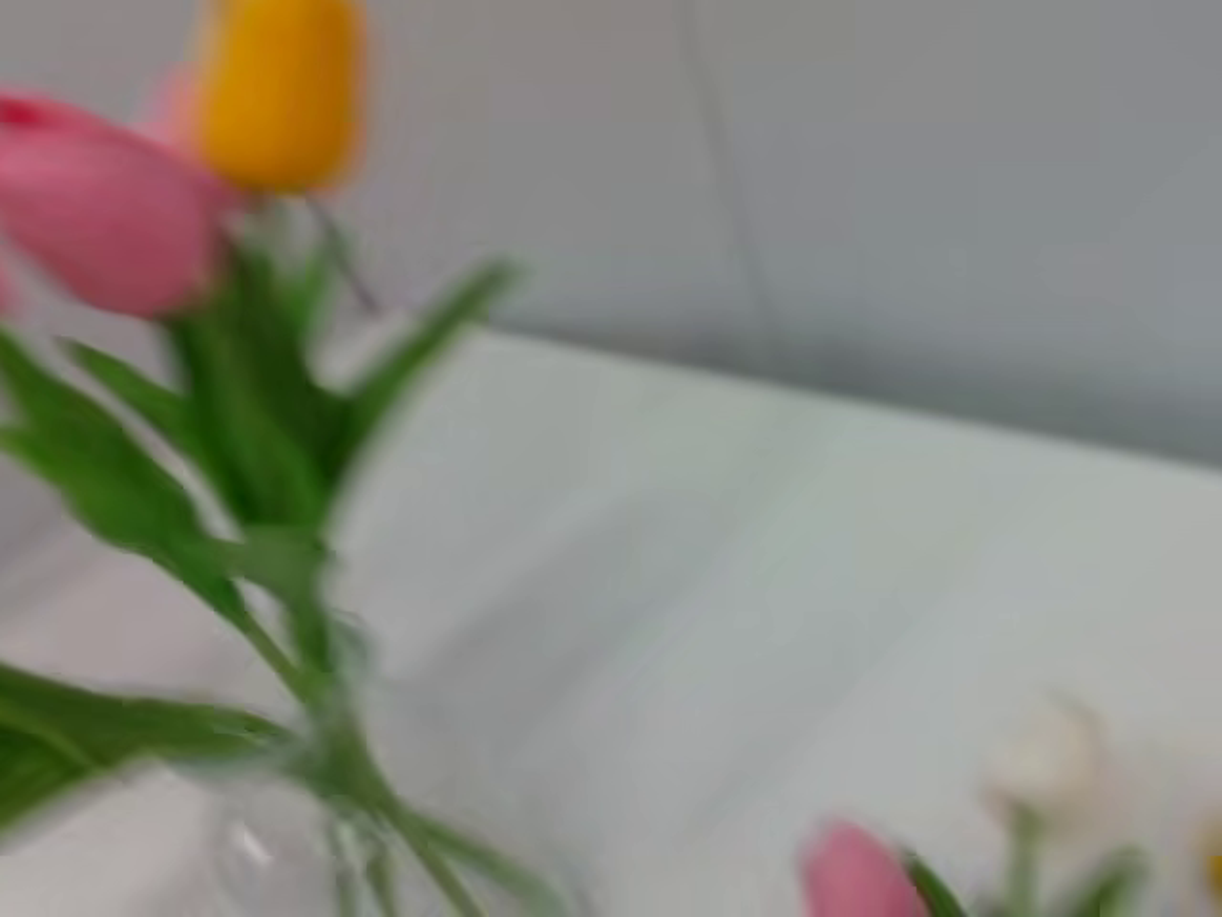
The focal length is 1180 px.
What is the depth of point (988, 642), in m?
0.433
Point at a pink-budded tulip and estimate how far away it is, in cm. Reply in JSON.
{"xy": [854, 877], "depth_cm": 34.9}
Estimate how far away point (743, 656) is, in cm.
45.8
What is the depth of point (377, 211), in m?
0.876
